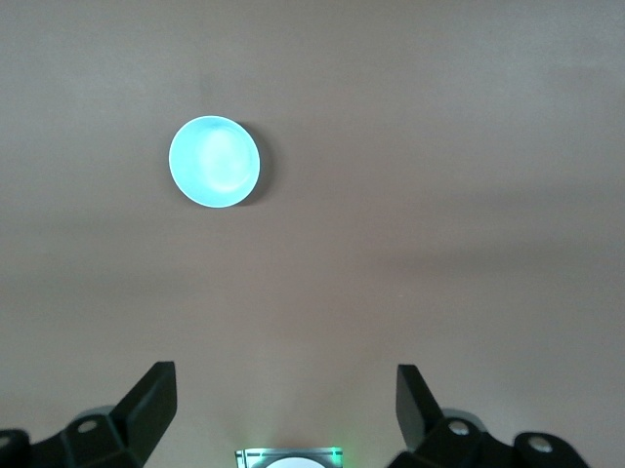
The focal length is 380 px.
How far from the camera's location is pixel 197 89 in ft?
1.68

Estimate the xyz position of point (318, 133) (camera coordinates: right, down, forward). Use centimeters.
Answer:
(0.5, -14.3, 52.5)

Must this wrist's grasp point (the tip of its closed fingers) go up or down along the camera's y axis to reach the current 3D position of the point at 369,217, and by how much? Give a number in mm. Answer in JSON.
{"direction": "up", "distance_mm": 86}

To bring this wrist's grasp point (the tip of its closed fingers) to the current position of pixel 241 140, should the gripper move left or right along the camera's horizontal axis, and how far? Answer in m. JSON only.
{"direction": "left", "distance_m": 0.091}

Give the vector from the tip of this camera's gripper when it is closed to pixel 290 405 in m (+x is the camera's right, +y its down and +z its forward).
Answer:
(-0.032, 0.238, 0.497)

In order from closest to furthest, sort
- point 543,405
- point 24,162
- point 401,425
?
1. point 401,425
2. point 24,162
3. point 543,405

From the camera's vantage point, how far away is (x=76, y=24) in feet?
1.61

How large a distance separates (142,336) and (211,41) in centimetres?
47.0

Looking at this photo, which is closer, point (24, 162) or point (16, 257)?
point (24, 162)

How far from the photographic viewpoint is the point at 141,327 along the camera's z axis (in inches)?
24.39

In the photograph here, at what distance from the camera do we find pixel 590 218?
1.824 ft

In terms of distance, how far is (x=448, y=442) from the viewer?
9.9cm

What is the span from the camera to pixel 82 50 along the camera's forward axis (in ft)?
1.64

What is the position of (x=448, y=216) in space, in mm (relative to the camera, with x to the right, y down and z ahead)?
(198, -28, 558)

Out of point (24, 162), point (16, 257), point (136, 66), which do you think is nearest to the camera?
point (136, 66)

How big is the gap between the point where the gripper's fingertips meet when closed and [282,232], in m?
0.41

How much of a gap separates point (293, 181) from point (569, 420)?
2.102 feet

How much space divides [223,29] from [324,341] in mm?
483

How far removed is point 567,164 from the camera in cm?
53.3

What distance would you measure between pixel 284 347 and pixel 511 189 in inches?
16.83

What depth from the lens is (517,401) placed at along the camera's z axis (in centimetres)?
65.2

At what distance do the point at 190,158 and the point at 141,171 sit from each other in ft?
0.27

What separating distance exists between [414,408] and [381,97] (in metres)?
0.46

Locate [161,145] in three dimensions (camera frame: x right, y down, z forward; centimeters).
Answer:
(-21.7, -12.7, 53.3)

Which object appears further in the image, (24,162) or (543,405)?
(543,405)

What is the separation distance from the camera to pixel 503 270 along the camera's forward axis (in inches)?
22.90
